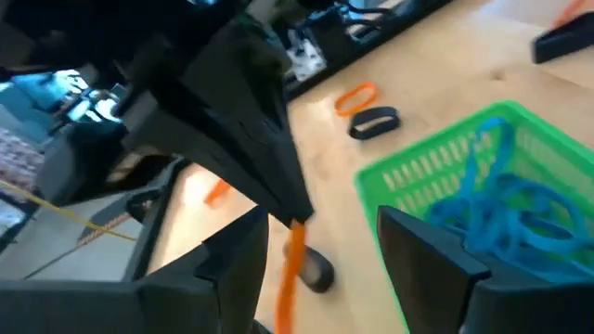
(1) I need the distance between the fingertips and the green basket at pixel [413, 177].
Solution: 131 mm
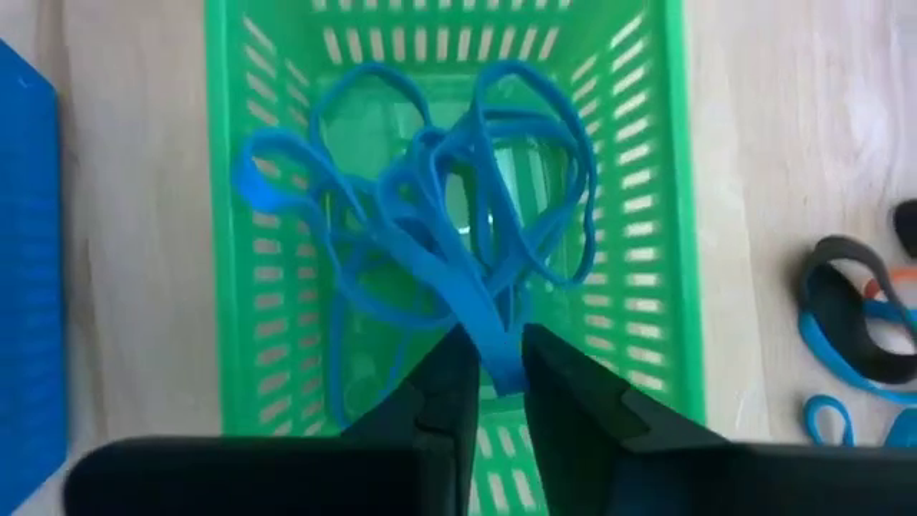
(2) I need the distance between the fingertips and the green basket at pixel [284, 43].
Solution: 104 mm
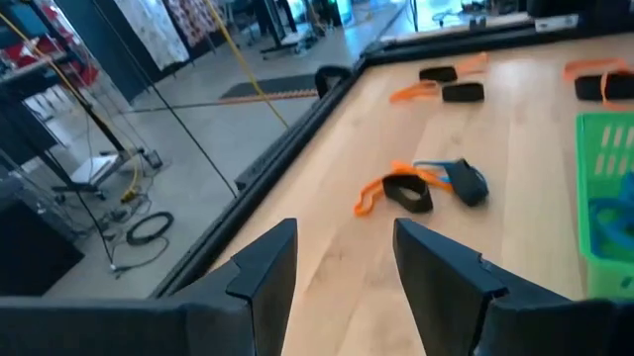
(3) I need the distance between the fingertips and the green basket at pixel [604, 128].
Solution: 259 mm
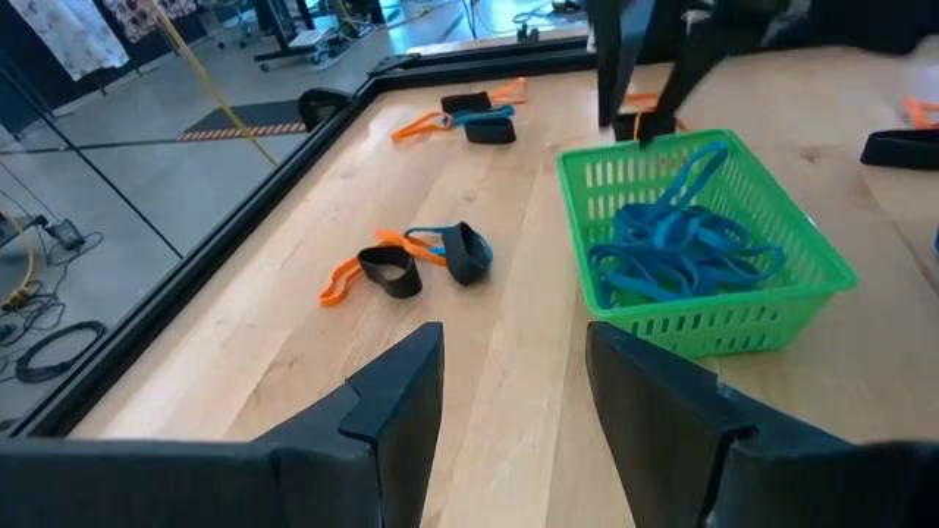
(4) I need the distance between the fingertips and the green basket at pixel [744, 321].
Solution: 159 mm
